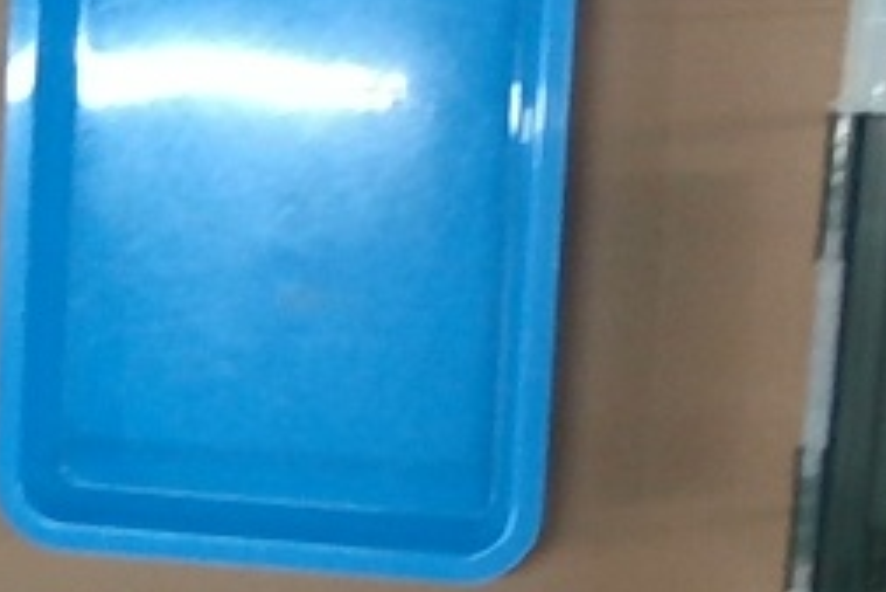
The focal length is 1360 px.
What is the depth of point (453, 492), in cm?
66.2
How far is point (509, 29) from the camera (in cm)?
65.0
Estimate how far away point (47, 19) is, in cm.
64.4
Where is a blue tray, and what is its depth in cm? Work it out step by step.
Location: (292, 215)
Endpoints: (1, 198), (564, 231)
Size in the image = √((564 − 1)² + (231 − 198)²) = 564 px
True size ≈ 26.7 cm
Distance from the camera = focal length × true size ÷ size in the image = 1360 × 26.7 ÷ 564 = 64.4 cm
